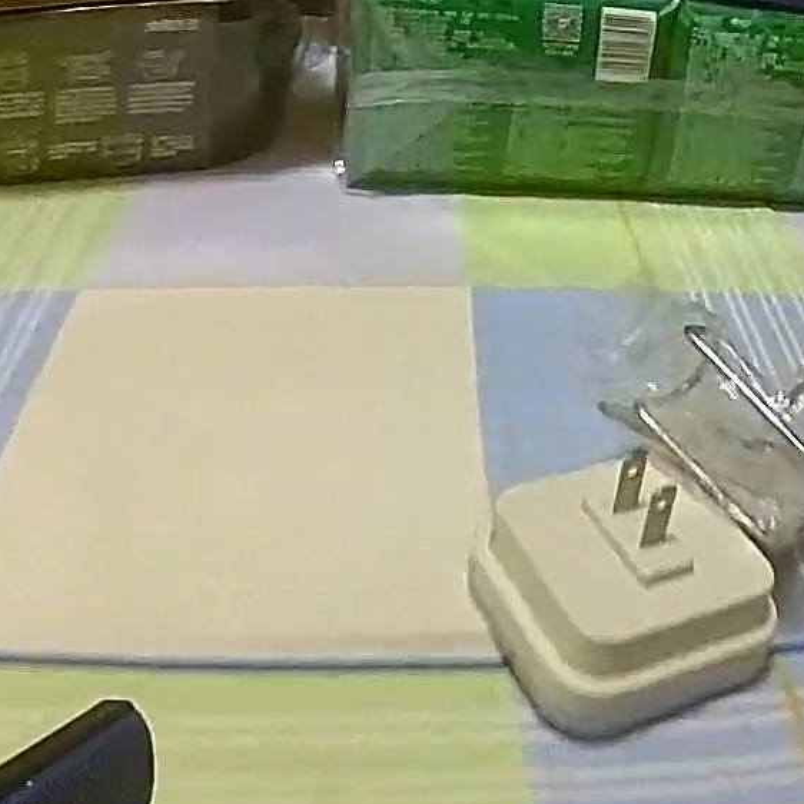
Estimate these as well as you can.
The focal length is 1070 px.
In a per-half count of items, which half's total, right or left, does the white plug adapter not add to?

left

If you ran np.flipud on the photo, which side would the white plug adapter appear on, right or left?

right

